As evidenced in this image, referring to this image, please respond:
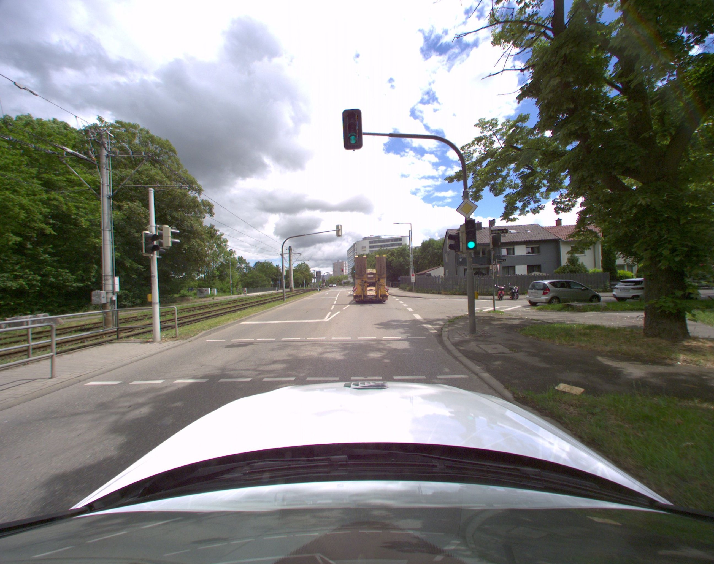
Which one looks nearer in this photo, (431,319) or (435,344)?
(435,344)

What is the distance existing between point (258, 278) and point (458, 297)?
211 feet

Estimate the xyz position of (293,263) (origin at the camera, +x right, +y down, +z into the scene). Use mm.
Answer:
(-12678, -3094, 49646)

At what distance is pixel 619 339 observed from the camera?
5441 millimetres

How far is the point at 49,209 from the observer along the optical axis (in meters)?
17.6

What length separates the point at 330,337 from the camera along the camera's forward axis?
24.1 ft

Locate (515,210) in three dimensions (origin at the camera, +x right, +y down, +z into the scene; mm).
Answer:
(6363, -2843, 11074)

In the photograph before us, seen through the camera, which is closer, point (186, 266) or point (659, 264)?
point (659, 264)

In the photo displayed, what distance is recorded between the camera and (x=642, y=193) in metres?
5.28

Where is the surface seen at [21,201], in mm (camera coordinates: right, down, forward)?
(-17927, -4077, 14084)

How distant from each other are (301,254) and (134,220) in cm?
2809

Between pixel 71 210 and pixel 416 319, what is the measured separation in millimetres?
23320

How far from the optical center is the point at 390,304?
18.0 meters

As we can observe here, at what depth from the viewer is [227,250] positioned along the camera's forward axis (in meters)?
56.5

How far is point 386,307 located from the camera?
1621 cm

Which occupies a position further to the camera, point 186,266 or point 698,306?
point 186,266

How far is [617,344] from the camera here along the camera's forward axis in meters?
5.07

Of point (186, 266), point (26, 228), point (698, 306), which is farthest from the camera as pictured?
point (186, 266)

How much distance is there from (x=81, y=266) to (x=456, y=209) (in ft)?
88.2

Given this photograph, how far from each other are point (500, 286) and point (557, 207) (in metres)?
13.2

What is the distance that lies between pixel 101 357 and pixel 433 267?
48110mm

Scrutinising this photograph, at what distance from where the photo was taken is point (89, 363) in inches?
203

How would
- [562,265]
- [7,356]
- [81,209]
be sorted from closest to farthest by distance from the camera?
[7,356] → [81,209] → [562,265]
